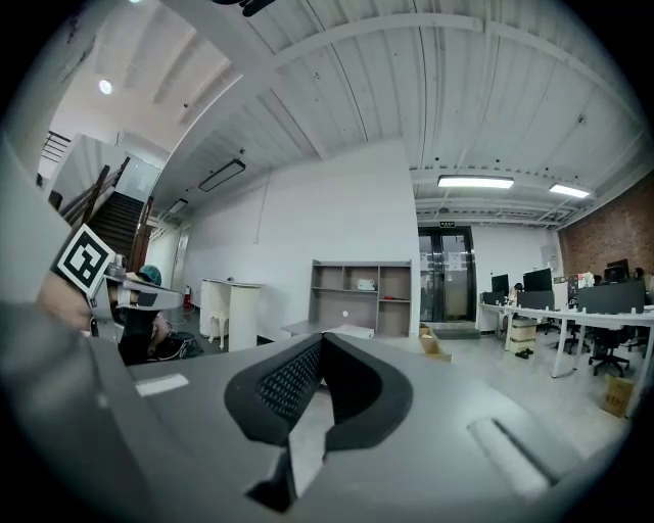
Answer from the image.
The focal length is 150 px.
Give the depth of the surface at [440, 287] relative to the camera. 3.21 metres.
How far back from the lens is the surface at [335, 125]? 1.47 metres.
What is the direct line distance between the surface at [335, 125] and the surface at [440, 287]? 3.91 metres.
